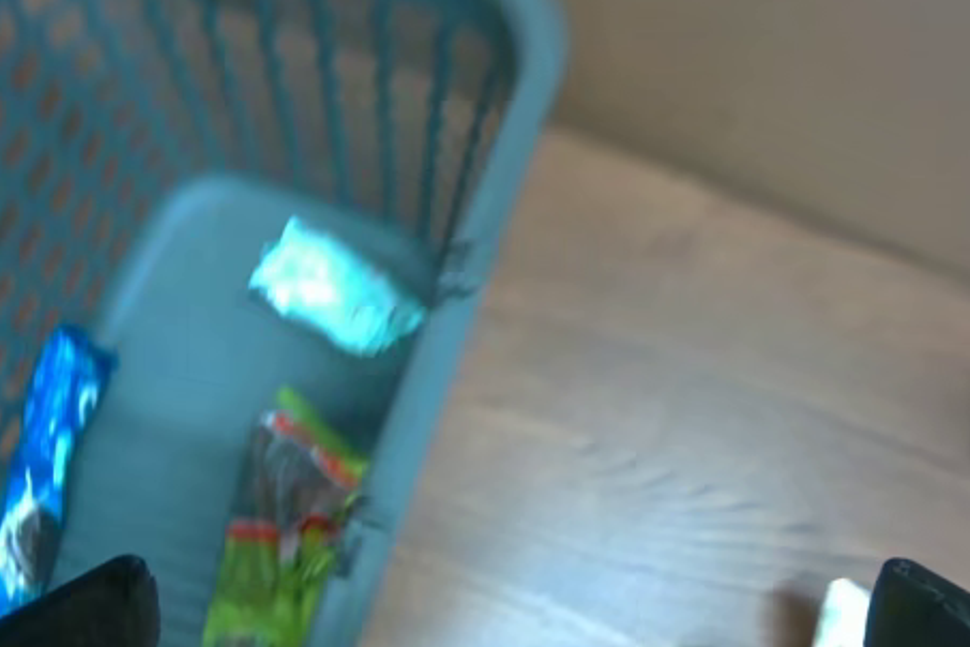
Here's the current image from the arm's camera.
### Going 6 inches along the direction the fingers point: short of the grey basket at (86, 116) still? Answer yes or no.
Yes

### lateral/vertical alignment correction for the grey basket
Left: 10.0 inches, up: 0.6 inches

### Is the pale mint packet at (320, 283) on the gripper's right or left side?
Left

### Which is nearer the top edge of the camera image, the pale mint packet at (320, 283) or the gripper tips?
The pale mint packet at (320, 283)

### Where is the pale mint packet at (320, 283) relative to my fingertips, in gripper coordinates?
Left: 5.0 inches, down: 3.9 inches, forward: 15.1 inches

